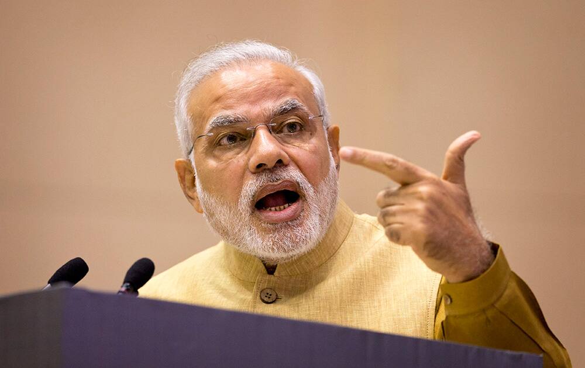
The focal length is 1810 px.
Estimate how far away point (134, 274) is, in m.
1.62
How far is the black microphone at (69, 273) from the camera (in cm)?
163.0
